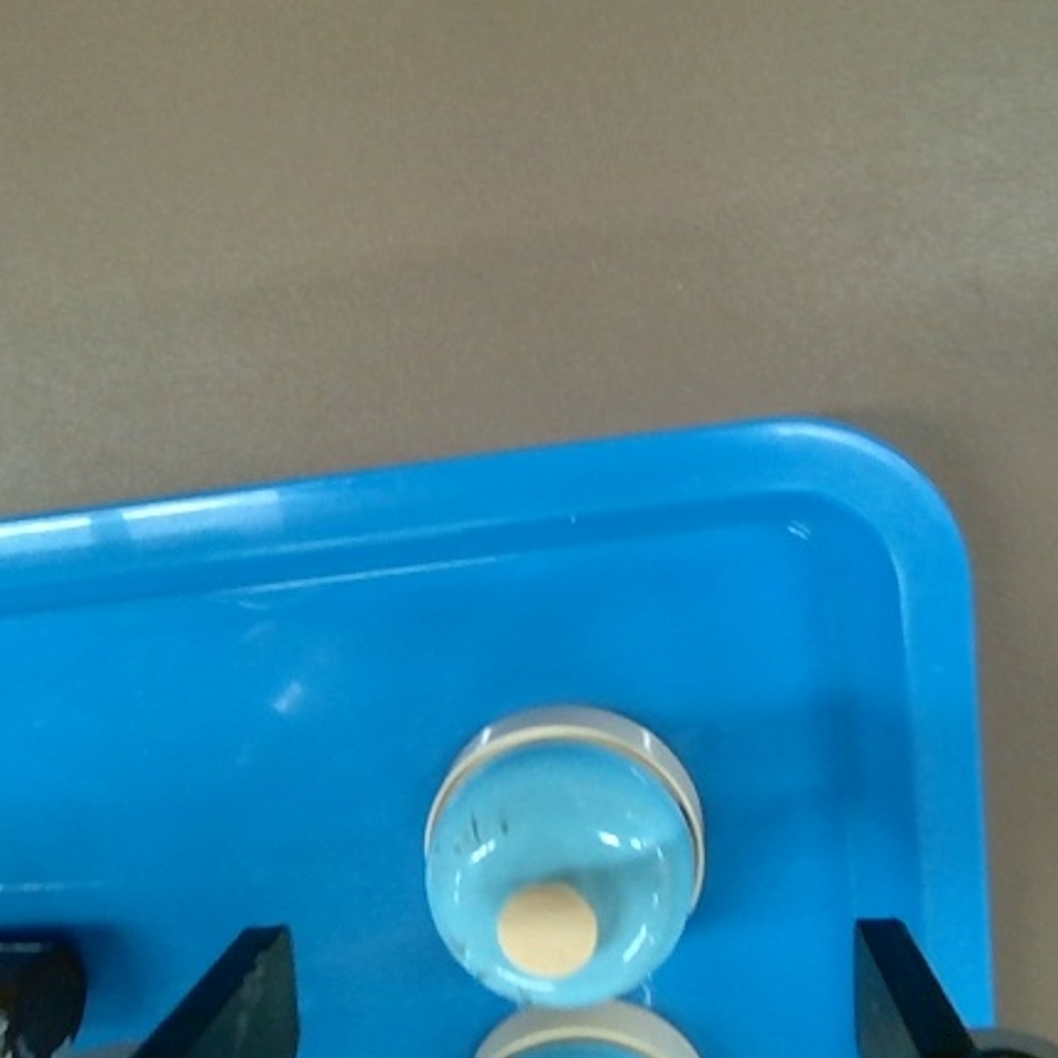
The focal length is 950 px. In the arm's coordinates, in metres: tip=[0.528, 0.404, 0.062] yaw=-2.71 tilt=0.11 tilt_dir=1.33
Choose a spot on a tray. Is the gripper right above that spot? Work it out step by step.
Tray: pixel (148, 730)
Going straight down, the gripper lands at: (591, 859)
Offset right in the image ≈ -0.110 m
Offset up in the image ≈ 0.014 m
Image right, in the arm's axes = (cos(yaw), sin(yaw)) = (cos(-2.71), sin(-2.71)) = (-0.908, -0.418)
Image up, in the arm's axes = (-sin(yaw), cos(yaw)) = (0.418, -0.908)
Move = offset right × image right + offset up × image up = -0.110 × (-0.908, -0.418) + 0.014 × (0.418, -0.908) = (0.106, 0.033) m
New position = tip + move = (0.528, 0.404) + (0.106, 0.033) = (0.634, 0.437) m
Distance to move = √(0.106² + 0.033²) = 0.111 m
Lined up (within 0.02 m)? 0.111 ≥ 0.02, so no
